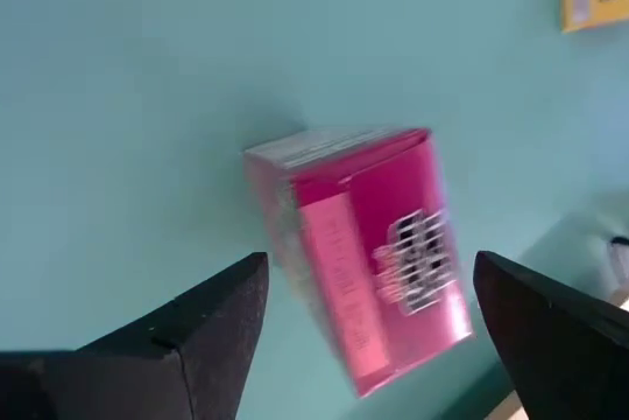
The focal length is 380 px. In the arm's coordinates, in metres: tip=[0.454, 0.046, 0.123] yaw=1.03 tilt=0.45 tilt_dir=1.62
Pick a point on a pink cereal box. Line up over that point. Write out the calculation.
Pink cereal box: pixel (359, 250)
Where the gripper would land: (375, 270)
Offset right in the picture ≈ -0.006 m
Offset up in the picture ≈ 0.007 m
Picture right, in the arm's axes = (cos(yaw), sin(yaw)) = (cos(1.03), sin(1.03)) = (0.515, 0.857)
Picture up, in the arm's axes = (-sin(yaw), cos(yaw)) = (-0.857, 0.515)
Move = offset right × picture right + offset up × picture up = -0.006 × (0.515, 0.857) + 0.007 × (-0.857, 0.515) = (-0.009, -0.002) m
New position = tip + move = (0.454, 0.046) + (-0.009, -0.002) = (0.445, 0.044) m
Distance to move = √((-0.009)² + (-0.002)²) = 0.009 m
Lined up before the move (within 0.02 m)? 0.009 < 0.02, so yes
